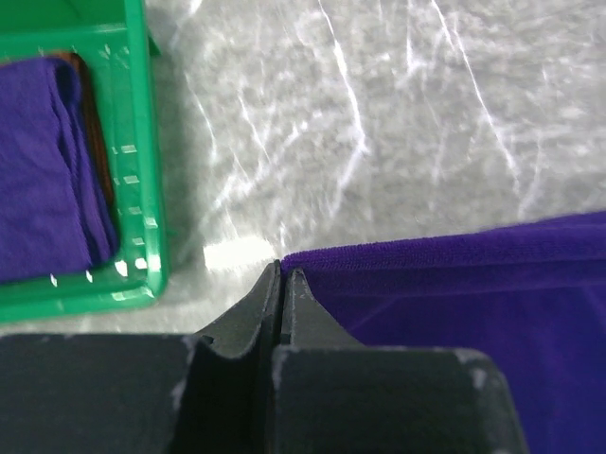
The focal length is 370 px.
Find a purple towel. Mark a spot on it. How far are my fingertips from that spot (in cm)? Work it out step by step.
Where the fingertips would meet: pixel (286, 273), depth ~ 14.9 cm
Purple towel: pixel (58, 231), depth ~ 26.4 cm
Ahead = object depth - fingertip depth = 26.4 - 14.9 = 11.5 cm
Right of the fingertips ~ -16.9 cm
Down from the fingertips ~ -1.6 cm
Total distance = sqrt(ahead**2 + right**2 + down**2) = sqrt(11.5**2 + (-16.9)**2 + (-1.6)**2) = 20.5 cm
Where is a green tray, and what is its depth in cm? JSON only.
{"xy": [106, 30], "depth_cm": 30.4}
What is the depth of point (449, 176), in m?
0.31
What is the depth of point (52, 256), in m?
0.26
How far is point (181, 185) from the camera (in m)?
0.30
